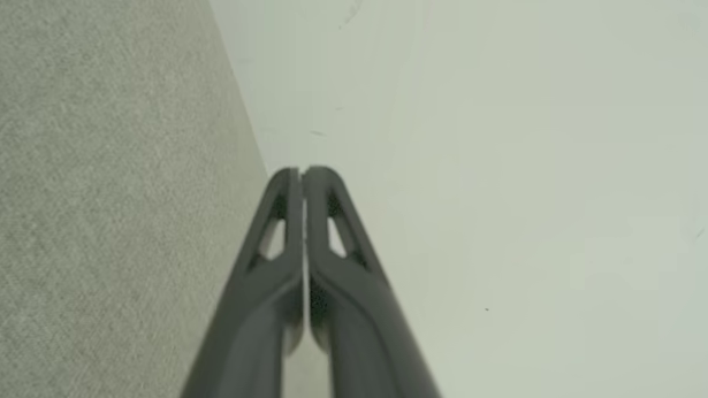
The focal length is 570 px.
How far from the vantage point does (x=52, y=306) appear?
18.0 cm

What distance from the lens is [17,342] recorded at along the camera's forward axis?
0.166 m

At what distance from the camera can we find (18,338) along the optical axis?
16.6 centimetres

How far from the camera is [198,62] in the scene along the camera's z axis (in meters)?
0.325

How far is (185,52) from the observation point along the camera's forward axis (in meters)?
0.307

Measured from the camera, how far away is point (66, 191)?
0.619 feet

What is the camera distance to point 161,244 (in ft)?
0.844
